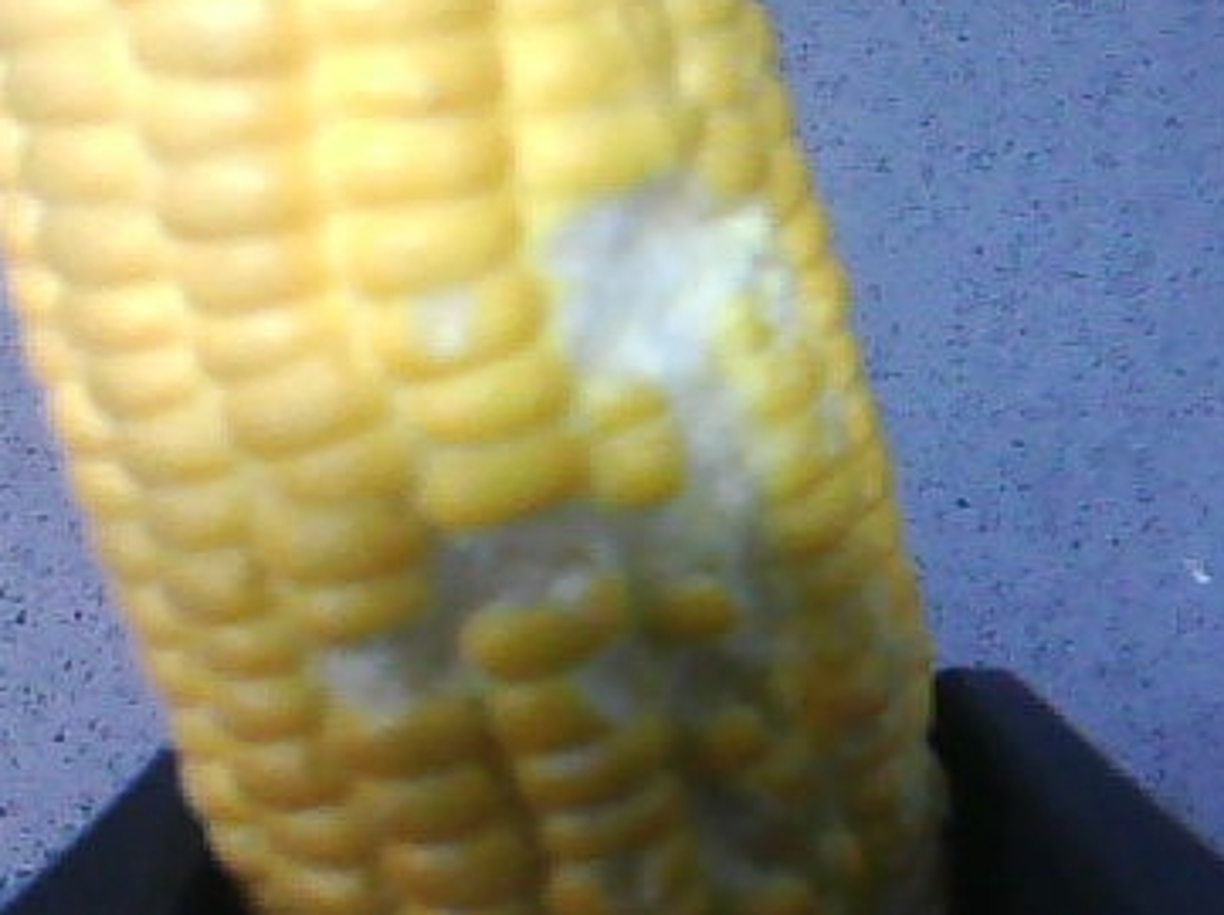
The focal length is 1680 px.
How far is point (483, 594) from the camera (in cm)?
8.6
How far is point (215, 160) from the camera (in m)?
0.080
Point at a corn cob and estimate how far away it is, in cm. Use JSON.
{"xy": [398, 208], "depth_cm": 8.0}
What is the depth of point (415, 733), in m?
0.089
